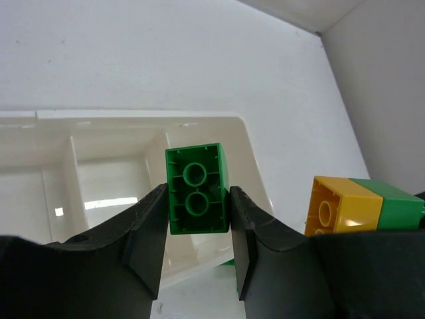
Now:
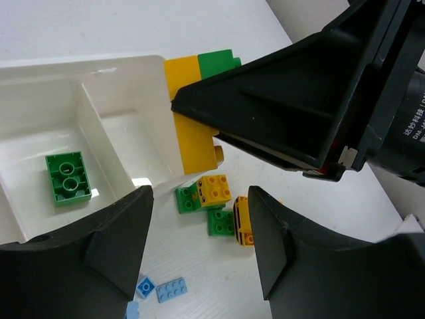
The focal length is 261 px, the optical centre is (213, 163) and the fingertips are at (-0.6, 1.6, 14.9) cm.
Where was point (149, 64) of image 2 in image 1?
[228, 123]
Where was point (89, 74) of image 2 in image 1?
[175, 125]
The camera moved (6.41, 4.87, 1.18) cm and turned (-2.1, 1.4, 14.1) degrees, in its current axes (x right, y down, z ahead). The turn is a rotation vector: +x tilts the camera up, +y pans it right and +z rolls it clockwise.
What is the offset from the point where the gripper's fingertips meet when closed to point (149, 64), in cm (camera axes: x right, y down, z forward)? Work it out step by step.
In image 1: (228, 123)
Lens distortion: small
Corrected for the turn = (228, 123) rotated by (2.1, -1.4, -14.1) degrees = (210, 112)
Shift in x = 210 − 149 = 61 px
Pixels from centre = 210 − 213 = -3 px
Depth = (focal length × move right − pixels from centre × move ahead) ÷ shift = (261 × 6.41 − (-3) × 1.18) ÷ 61 = (1673.01 − (-3.54)) ÷ 61 = 1676.55 ÷ 61 = 27.5 cm
Right of the camera = (x − centre x) × depth ÷ focal length = (149 − 213) × 27.5 ÷ 261 = -6.7 cm
Down from the camera = (y − centre y) × depth ÷ focal length = (64 − 163) × 27.5 ÷ 261 = -10.4 cm
From the fingertips = (right, down, depth) − fingertips = (-6.7, -10.4, 27.5) − (-0.6, 1.6, 14.9) = (-6.1, -12.0, 12.6) cm
Between the fingers? no
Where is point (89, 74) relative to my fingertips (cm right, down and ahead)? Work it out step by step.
In image 1: (175, 125)
Lens distortion: small
Corrected for the turn = (175, 125) rotated by (2.1, -1.4, -14.1) degrees = (159, 126)
Shift in x = 159 − 89 = 70 px
Pixels from centre = 159 − 213 = -54 px
Depth = (focal length × move right − pixels from centre × move ahead) ÷ shift = (261 × 6.41 − (-54) × 1.18) ÷ 70 = (1673.01 − (-63.72)) ÷ 70 = 1736.73 ÷ 70 = 24.8 cm
Right of the camera ≈ -11.9 cm
Down from the camera ≈ -8.5 cm
From the fingertips = (right, down, depth) − fingertips = (-11.9, -8.5, 24.8) − (-0.6, 1.6, 14.9) = (-11.3, -10.1, 9.9) cm
Between the fingers? no
